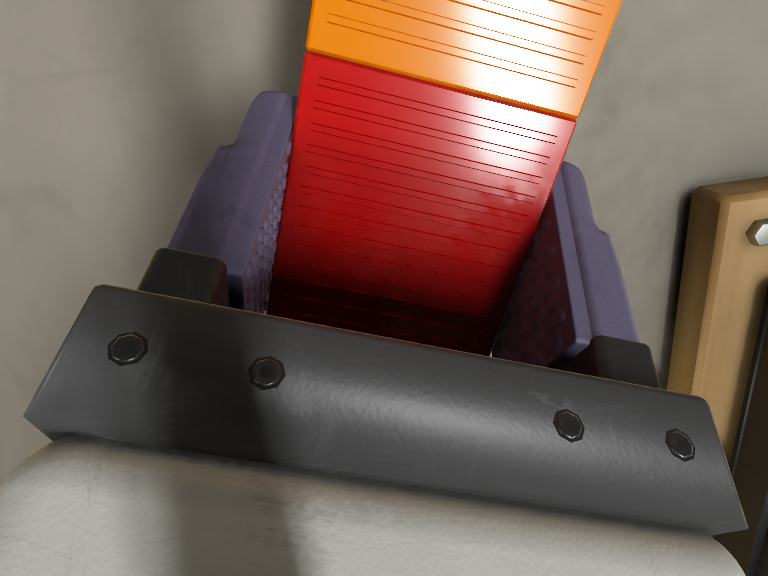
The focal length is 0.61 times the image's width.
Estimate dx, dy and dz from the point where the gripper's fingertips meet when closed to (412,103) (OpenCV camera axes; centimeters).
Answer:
(-0.1, -1.0, -3.0)

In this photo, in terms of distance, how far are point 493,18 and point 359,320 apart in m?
0.07

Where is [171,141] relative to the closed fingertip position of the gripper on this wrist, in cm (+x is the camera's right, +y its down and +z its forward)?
(-8.2, -2.4, 4.1)

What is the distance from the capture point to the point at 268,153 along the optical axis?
0.10 metres

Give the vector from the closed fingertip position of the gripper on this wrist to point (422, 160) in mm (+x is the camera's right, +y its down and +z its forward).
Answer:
(2, 0, -24)

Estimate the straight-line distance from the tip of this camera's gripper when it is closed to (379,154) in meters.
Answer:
0.03

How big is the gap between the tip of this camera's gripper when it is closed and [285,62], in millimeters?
70

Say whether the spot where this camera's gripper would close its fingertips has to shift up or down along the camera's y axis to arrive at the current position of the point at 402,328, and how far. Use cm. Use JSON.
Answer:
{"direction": "down", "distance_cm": 3.8}

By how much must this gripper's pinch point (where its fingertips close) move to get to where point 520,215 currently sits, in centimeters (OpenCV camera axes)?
(2.5, 1.1, -1.9)

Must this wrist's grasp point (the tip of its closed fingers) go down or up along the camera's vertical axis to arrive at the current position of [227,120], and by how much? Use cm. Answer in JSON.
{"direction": "up", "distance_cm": 3.1}

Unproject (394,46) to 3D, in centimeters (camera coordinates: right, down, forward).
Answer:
(0.2, -4.8, 9.4)

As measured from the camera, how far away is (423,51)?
0.10 m

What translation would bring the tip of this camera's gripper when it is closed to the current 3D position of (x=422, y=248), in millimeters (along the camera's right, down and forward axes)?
(3, 19, -16)

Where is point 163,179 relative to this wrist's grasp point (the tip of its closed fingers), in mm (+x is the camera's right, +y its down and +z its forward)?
(-88, -12, 47)

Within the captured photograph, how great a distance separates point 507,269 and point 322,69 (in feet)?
0.20

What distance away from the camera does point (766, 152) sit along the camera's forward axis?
17.8 centimetres

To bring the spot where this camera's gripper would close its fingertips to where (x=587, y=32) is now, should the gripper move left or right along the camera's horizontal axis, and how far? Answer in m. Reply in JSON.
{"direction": "right", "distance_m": 0.034}

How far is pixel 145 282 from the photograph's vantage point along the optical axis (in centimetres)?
7.3

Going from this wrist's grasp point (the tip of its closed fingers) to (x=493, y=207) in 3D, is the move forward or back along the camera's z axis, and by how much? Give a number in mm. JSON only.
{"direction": "back", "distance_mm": 20}

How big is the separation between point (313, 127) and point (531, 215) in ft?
0.17
